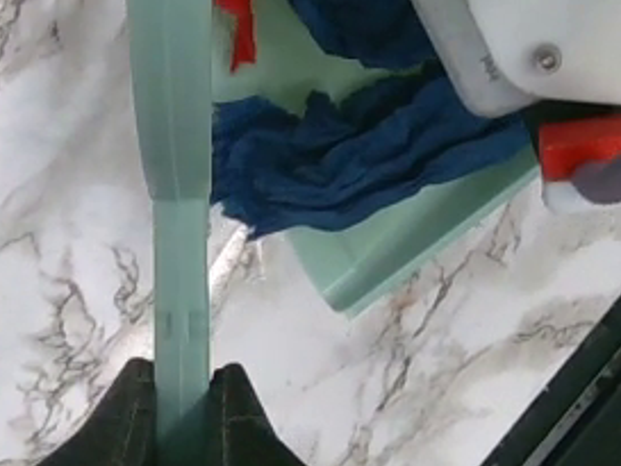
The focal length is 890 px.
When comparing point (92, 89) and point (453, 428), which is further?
point (453, 428)

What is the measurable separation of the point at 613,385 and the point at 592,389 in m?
0.011

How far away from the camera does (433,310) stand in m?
0.424

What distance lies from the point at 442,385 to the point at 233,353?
0.106 meters

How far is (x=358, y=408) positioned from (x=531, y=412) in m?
0.092

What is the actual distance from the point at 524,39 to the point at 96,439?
122mm

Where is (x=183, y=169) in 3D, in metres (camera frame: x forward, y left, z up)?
(0.119, 0.017, 0.008)

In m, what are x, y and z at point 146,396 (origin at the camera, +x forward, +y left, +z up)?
(0.118, 0.022, -0.022)

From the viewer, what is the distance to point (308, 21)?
266 mm

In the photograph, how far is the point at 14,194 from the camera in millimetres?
360

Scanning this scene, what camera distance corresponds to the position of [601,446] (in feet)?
1.553

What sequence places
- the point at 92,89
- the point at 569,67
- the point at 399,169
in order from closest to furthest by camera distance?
the point at 569,67, the point at 399,169, the point at 92,89

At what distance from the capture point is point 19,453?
391 millimetres

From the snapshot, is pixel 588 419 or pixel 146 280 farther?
pixel 588 419

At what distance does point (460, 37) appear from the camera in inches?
7.42

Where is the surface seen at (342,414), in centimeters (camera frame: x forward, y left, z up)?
(42.8, -1.5, -8.7)

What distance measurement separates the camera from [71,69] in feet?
1.157

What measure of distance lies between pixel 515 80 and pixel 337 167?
0.080 meters

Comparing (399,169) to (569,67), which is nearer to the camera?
(569,67)

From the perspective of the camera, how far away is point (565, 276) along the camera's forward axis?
0.438m

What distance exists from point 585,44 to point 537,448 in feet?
1.076

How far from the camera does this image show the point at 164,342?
0.123m

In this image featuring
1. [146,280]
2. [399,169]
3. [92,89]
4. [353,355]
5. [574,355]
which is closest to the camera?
[399,169]
